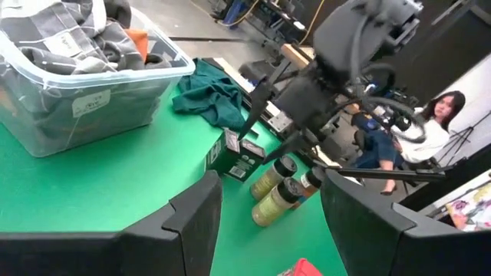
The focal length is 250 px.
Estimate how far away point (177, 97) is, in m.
0.583
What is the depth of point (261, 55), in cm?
479.9
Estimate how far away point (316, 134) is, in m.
0.344
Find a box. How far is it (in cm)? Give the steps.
Location: (234, 158)
Endpoints: (212, 146), (255, 170)
Size in the image = √((255 - 212)² + (170 - 146)²) = 49 px
Real size ≈ 10.1 cm
Distance from the camera = focal length × real size / size in the image = 250 × 10.1 / 49 = 51.5 cm
